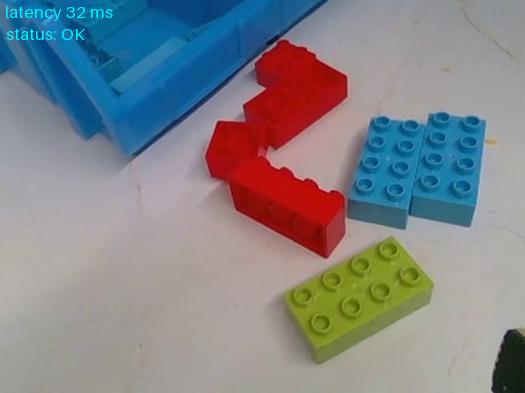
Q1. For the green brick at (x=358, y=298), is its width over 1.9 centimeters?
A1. yes

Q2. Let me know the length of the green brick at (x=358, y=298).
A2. around 6 centimeters

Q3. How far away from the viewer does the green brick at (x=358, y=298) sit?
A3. around 25 centimeters

